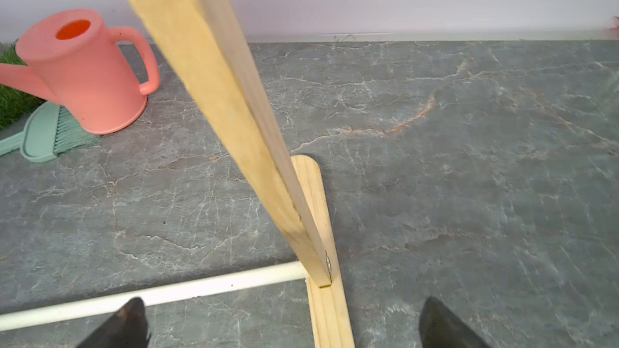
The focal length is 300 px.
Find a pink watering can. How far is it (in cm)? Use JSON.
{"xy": [77, 71], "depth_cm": 33.2}
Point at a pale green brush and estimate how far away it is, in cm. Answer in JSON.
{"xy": [54, 133], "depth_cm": 41.5}
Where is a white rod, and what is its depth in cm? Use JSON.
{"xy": [276, 274], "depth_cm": 25.7}
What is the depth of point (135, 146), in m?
0.39
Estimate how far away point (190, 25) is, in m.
0.06
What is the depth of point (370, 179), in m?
0.30
